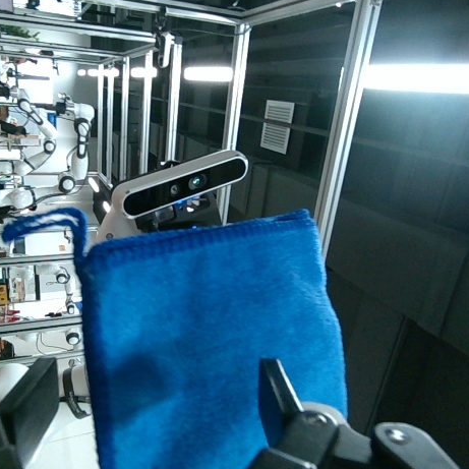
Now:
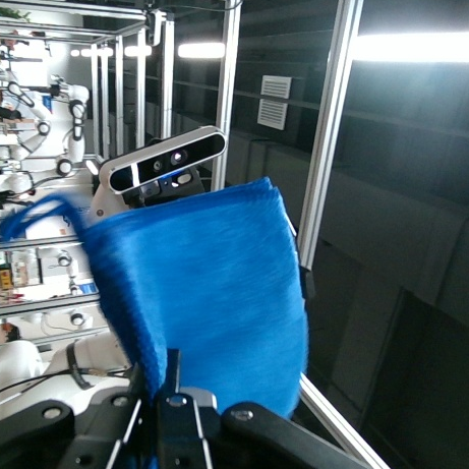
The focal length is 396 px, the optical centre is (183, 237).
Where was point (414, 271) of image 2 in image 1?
[417, 299]
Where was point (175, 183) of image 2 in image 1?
[190, 208]
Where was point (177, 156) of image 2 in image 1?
[196, 180]
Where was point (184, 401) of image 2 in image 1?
on the gripper
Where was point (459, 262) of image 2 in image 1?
[463, 293]
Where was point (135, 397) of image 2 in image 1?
on the gripper
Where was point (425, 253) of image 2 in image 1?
[429, 282]
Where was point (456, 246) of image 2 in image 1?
[460, 276]
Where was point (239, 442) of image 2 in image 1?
on the gripper
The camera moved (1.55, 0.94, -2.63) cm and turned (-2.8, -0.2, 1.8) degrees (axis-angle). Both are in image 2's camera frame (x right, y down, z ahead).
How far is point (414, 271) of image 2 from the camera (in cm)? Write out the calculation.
Same point in image 1: (417, 299)
Lens distortion: small
Without the rotation = (417, 299) rotated by (2.8, 0.2, -1.8) degrees = (419, 272)
Parallax in x = 419 − 414 = 5 px, too small to triangulate
Depth by eye ≈ 242.7 cm
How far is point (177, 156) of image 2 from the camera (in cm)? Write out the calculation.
Same point in image 1: (196, 180)
Lens distortion: small
Without the rotation = (196, 180) rotated by (2.8, 0.2, -1.8) degrees = (195, 160)
Parallax in x = 195 − 177 = 18 px
Pixels from centre = 195 − 183 = 12 px
Depth = (focal length × move right − pixels from centre × move ahead) ÷ parallax = (396 × 1.55 − 12 × (-2.63)) ÷ 18 = (613.8 − (-31.56)) ÷ 18 = 645.36 ÷ 18 = 35.9 cm
